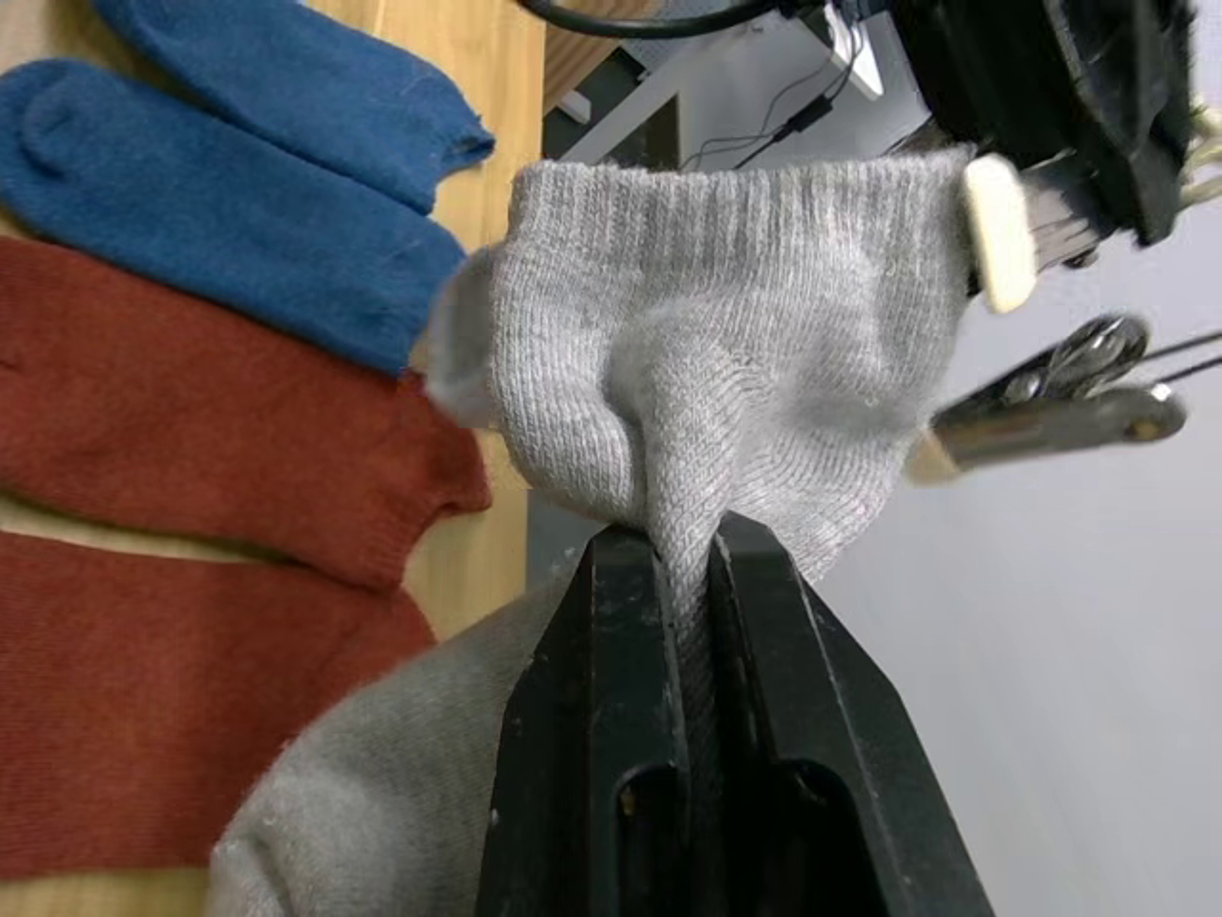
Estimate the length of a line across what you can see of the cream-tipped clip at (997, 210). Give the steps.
Real span ≈ 2.3 cm
Endpoints: (987, 155), (1015, 307)
Apparent span = √((1015 - 987)² + (307 - 155)²) = 155 px
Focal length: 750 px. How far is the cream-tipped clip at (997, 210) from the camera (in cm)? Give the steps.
Depth = focal length × real span / apparent span = 750 × 2.3 / 155 = 11.1 cm
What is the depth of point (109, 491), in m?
0.216
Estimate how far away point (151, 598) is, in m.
0.216
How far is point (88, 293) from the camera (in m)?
0.227
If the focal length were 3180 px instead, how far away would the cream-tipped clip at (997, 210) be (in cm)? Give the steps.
Depth = focal length × real span / apparent span = 3180 × 2.3 / 155 = 47.2 cm
